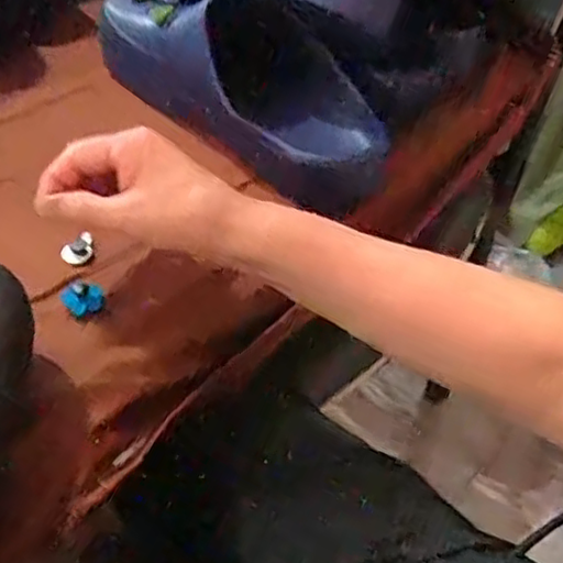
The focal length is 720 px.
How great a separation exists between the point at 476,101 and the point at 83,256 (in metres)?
0.408

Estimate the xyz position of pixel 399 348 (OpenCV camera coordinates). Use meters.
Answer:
(0.067, 0.039, 0.413)

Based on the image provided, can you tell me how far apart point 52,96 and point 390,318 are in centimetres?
36.1

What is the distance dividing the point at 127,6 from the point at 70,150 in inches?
10.55

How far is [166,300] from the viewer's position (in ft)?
1.561

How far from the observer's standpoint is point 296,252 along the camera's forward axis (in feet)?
1.324

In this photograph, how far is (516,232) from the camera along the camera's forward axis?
4.509 feet

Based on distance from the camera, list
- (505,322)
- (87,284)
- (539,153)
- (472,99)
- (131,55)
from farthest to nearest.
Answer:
(539,153) → (472,99) → (131,55) → (87,284) → (505,322)

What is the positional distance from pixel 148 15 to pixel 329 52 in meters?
0.156

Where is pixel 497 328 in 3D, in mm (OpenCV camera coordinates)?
(115, 26, 388)

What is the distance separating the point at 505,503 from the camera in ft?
3.469

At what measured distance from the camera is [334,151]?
585 millimetres

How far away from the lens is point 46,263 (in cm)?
48.3

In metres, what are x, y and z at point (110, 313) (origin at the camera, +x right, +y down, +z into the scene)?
(-0.109, 0.022, 0.461)

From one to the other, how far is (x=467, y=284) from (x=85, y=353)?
0.228m

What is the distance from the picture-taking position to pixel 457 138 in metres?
0.733

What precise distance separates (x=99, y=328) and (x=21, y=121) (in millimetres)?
224

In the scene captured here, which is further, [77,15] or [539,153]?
[539,153]

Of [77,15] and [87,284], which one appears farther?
[77,15]

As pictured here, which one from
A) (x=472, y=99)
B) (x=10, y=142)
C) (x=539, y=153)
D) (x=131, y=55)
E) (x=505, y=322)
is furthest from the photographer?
(x=539, y=153)

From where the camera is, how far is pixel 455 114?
710mm

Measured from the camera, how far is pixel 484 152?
2.442 ft
